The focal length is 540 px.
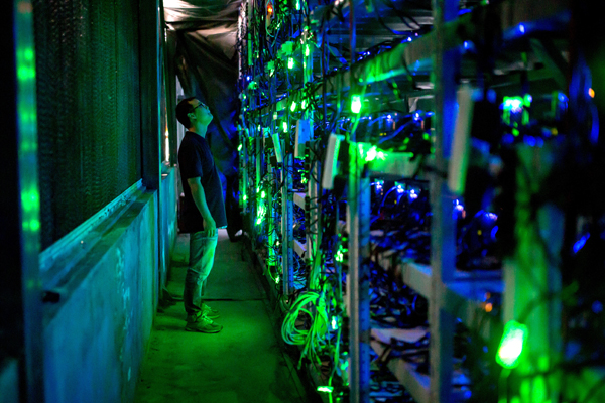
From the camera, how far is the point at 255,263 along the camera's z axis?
666 cm

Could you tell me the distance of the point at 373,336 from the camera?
2.17 m

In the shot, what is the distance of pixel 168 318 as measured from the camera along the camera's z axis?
189 inches

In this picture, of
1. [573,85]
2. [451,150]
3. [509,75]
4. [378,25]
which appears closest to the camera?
[573,85]

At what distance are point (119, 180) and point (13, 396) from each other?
2.67 meters

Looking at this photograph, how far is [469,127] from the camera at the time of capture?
121cm

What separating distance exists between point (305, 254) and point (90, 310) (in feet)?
5.83

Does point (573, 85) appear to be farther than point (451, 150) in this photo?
No

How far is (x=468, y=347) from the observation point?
5.53 feet

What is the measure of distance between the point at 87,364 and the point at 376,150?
1.23 m

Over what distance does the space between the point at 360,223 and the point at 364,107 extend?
0.62m

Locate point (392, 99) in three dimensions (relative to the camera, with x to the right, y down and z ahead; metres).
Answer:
(0.53, -0.60, 3.18)

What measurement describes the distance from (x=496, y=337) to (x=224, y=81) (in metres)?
8.20

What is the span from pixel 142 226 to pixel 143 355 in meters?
0.87

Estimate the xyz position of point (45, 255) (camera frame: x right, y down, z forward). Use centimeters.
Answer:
(-82, 17, 173)

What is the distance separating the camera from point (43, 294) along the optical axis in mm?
1504

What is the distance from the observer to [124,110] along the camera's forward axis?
4020 mm

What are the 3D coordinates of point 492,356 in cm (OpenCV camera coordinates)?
(46, 37, 131)

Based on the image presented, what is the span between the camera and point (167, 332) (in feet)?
14.5

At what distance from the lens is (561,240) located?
41.1 inches

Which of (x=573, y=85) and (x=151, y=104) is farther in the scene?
(x=151, y=104)

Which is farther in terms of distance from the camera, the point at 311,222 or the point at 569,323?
the point at 311,222

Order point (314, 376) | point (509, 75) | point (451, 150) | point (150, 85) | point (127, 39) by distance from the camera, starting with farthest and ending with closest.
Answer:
point (150, 85), point (127, 39), point (314, 376), point (509, 75), point (451, 150)
